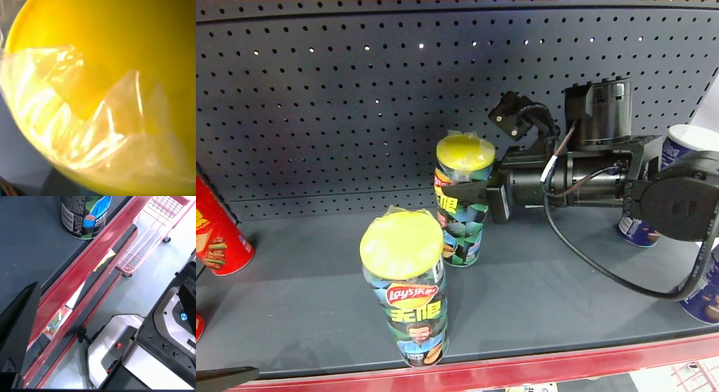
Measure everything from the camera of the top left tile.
Question: Tell me if the surface at column 8, row 119 is farther away than the surface at column 29, row 174.
a) Yes
b) No
Answer: a) Yes

Question: Along the viewing direction, how far away is the surface at column 3, row 147?
a) 12.8cm
b) 19.3cm
c) 29.1cm
d) 8.5cm
Answer: c) 29.1cm

Question: I want to know how far the surface at column 23, row 148 is from the camera.
a) 28.8cm
b) 61.4cm
c) 131.0cm
Answer: a) 28.8cm

Question: Is the surface at column 19, row 145 less than 37cm away from where the picture was taken?
a) Yes
b) No
Answer: a) Yes

Question: Q: distance between the surface at column 8, row 119 and the surface at column 29, row 174?
a) 4.3cm
b) 2.5cm
c) 7.4cm
d) 1.5cm
Answer: c) 7.4cm

